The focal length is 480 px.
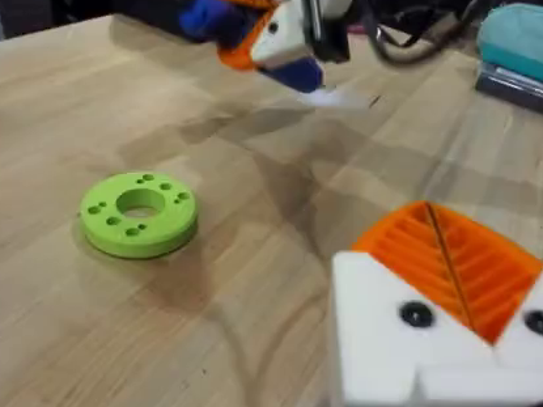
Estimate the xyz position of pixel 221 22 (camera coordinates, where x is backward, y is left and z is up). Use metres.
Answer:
(-0.413, 0.042, 0.155)

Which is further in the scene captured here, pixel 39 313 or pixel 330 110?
pixel 330 110

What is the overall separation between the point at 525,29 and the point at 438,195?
16.36 inches

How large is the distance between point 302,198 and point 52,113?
0.905 feet

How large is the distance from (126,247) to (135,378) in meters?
0.100

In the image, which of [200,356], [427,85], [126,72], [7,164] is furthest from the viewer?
[427,85]

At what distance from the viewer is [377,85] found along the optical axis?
70.1 cm

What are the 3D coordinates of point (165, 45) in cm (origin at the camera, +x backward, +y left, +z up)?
(-69.4, 15.0, 22.6)

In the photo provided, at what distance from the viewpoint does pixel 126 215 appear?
0.404 meters

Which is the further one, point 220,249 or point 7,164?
point 7,164

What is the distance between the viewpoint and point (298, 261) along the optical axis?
39.5cm

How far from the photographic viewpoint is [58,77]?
57.2cm

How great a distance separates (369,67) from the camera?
752 mm

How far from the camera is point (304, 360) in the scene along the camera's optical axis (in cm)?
32.3

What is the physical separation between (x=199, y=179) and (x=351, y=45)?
0.485 m

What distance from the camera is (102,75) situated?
0.594 metres

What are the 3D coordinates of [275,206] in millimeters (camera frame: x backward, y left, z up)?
(-446, -4, -2)

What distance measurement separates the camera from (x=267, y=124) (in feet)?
1.840

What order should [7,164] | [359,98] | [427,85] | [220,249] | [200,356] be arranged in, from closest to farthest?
[200,356] → [220,249] → [7,164] → [359,98] → [427,85]

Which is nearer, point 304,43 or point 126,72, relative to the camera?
point 304,43

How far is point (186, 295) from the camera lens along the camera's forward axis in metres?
0.352

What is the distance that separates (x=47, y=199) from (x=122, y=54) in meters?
0.307

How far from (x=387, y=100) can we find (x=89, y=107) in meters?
0.390
